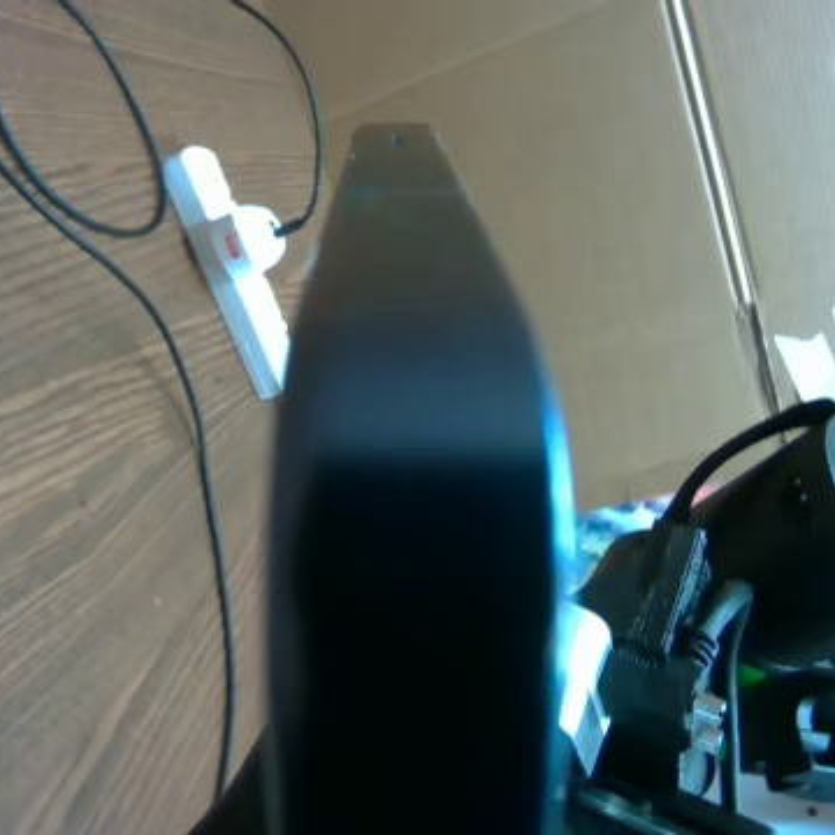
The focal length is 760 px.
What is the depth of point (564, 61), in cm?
86.4
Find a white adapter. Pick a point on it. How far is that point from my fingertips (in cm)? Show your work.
Where the fingertips would meet: at (386, 686), depth ~ 9.5 cm
White adapter: at (230, 230), depth ~ 56.4 cm
Forward = object depth - fingertip depth = 56.4 - 9.5 = 46.9 cm
Right of the fingertips ~ -12.1 cm
Down from the fingertips ~ -17.5 cm
Total distance = sqrt(forward**2 + right**2 + down**2) = sqrt(46.9**2 + (-12.1)**2 + (-17.5)**2) = 51.5 cm
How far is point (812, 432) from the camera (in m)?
0.213
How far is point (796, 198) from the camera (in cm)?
86.5
